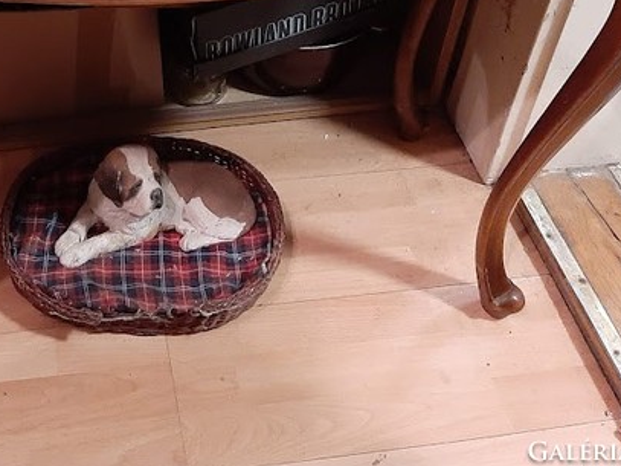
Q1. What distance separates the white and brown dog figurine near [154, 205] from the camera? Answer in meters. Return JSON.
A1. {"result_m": 1.89}

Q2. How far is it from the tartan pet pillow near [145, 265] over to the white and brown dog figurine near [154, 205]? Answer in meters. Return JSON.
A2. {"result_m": 0.09}

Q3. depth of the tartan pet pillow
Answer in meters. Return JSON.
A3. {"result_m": 1.91}

